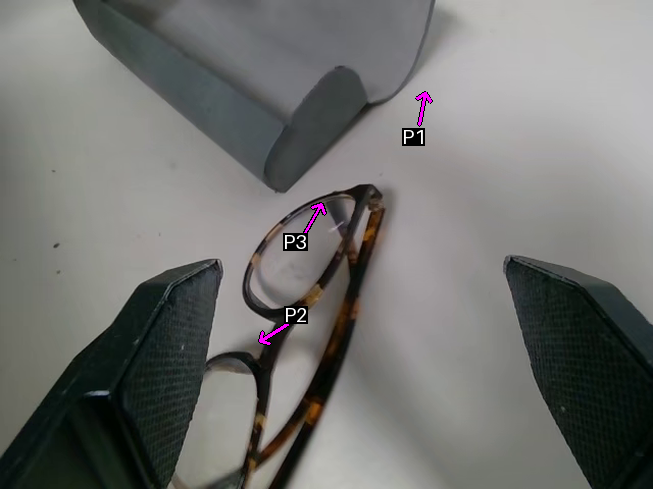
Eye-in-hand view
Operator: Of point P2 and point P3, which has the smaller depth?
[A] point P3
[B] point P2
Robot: B
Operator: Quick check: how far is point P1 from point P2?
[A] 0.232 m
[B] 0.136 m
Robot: B
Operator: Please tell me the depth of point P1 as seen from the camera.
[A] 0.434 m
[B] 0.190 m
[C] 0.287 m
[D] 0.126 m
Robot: B
